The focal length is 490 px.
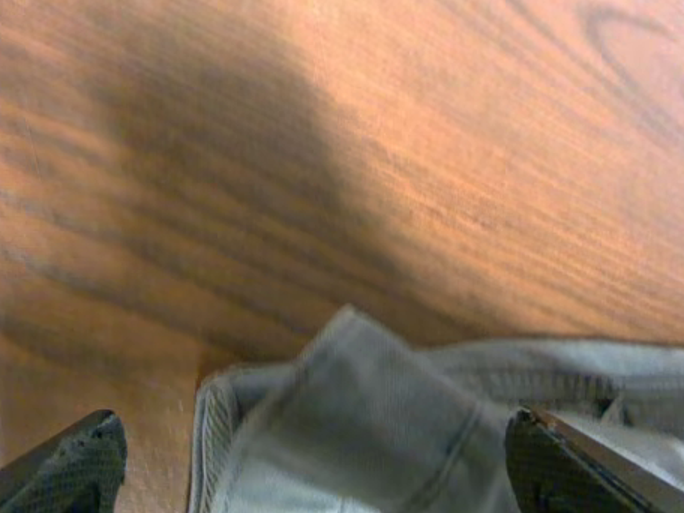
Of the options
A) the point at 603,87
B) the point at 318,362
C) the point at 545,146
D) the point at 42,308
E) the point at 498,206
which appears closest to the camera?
the point at 42,308

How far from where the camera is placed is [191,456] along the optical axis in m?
0.14

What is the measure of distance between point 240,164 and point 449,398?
0.347 ft

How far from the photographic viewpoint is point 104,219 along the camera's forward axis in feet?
0.46

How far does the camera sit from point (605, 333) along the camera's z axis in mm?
242

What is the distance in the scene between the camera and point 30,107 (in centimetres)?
13.7

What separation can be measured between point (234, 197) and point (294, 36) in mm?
73

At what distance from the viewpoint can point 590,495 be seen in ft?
0.23

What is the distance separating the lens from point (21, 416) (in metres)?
0.12

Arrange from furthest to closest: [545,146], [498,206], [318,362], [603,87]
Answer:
[603,87], [545,146], [498,206], [318,362]

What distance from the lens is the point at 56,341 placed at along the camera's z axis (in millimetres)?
128

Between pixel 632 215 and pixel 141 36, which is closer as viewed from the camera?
pixel 141 36

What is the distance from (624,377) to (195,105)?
0.22 meters

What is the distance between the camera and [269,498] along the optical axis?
140 mm

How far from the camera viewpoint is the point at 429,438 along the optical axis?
158 mm

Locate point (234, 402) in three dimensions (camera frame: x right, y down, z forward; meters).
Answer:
(-0.031, 0.043, 0.140)

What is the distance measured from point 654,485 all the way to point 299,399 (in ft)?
0.32

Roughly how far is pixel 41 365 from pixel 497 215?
0.18 metres

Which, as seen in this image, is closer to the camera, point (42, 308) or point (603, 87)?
point (42, 308)

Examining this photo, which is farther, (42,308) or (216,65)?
(216,65)

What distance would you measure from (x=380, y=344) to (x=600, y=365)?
124 mm

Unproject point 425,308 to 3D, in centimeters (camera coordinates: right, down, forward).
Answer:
(3.2, 2.0, 19.2)

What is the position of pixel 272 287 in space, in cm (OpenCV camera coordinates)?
(-2.4, 1.0, 16.2)
